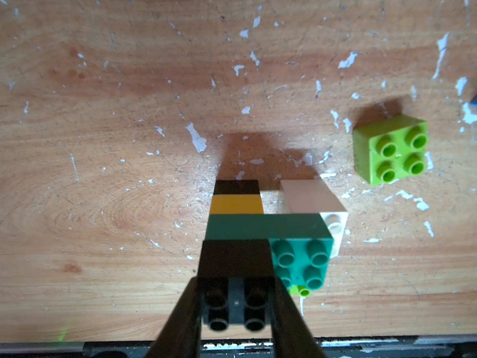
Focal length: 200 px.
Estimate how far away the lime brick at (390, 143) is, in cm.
11.3
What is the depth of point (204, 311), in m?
0.08
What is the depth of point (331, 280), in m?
0.19
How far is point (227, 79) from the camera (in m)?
0.12
